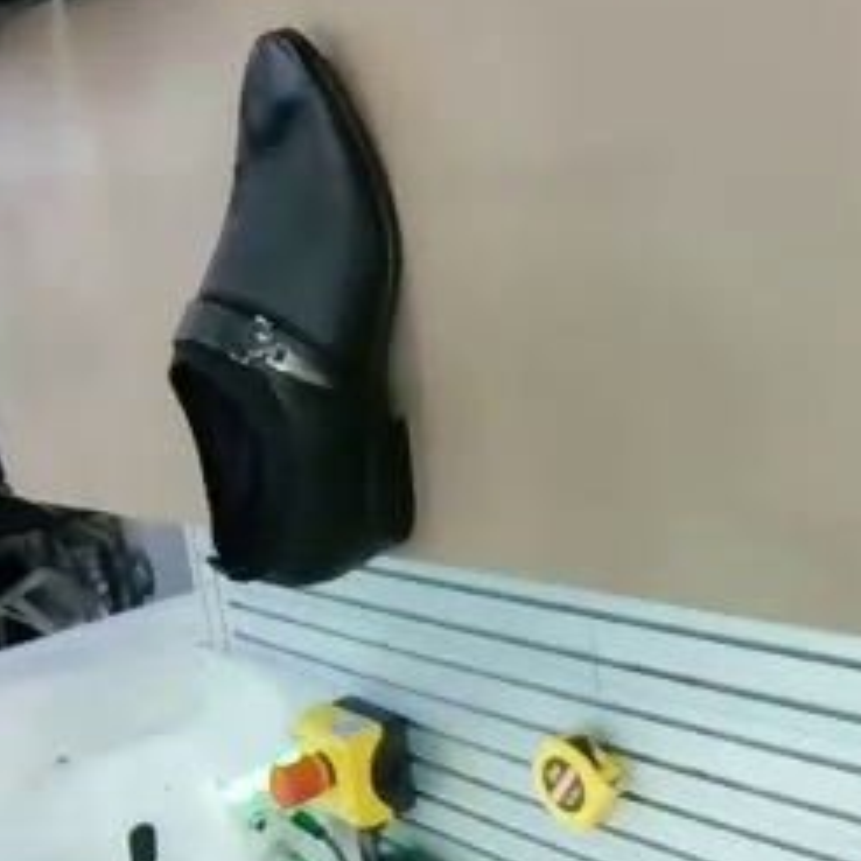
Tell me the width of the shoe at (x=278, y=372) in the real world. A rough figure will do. I'd estimate 10 cm.
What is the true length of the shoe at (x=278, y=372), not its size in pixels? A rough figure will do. Approximately 28 cm.
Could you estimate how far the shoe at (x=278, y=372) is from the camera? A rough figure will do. The shoe at (x=278, y=372) sits about 59 cm away.
